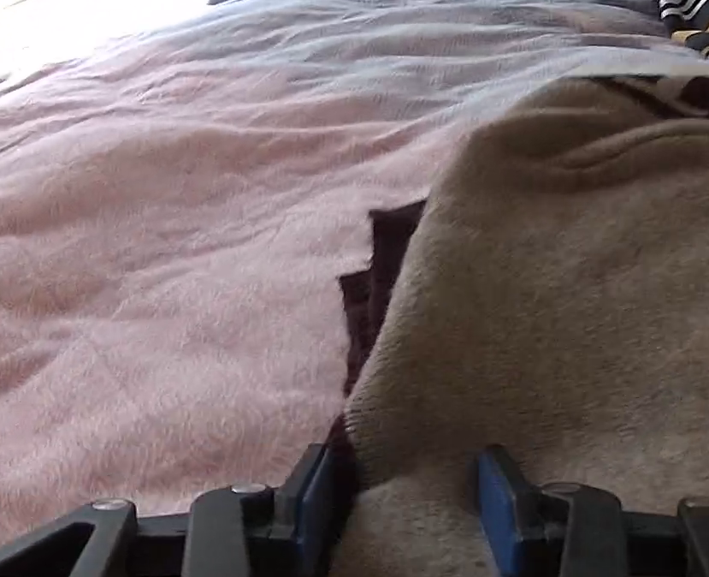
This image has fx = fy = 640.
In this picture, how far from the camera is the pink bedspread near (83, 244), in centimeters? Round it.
Around 33 cm.

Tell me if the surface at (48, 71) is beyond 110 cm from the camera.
No.

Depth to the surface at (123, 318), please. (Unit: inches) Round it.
11 in.

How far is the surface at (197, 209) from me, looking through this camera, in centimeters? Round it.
The camera is 34 cm from the surface at (197, 209).

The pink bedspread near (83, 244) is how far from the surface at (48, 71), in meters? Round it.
That's roughly 0.48 m.

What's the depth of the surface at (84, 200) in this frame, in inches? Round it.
About 14 in.

